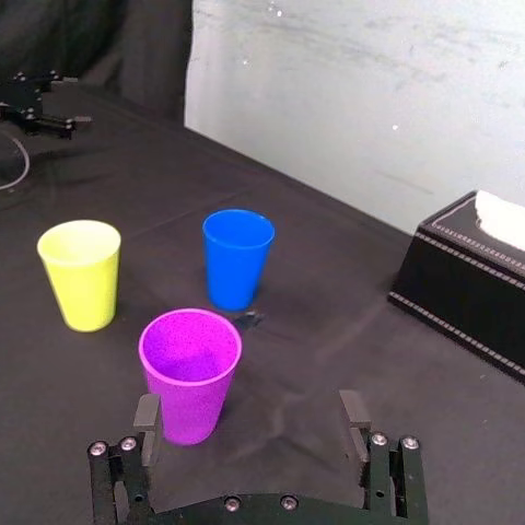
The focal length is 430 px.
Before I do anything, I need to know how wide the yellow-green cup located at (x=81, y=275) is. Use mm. roughly 54 millimeters
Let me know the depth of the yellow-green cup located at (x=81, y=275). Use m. roughly 0.330 meters
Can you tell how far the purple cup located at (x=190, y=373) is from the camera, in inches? roughly 12.8 inches
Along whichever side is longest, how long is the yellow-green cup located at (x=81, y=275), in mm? roughly 96 millimeters
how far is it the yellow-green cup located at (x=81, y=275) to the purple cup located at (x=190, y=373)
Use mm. roughly 112 millimeters
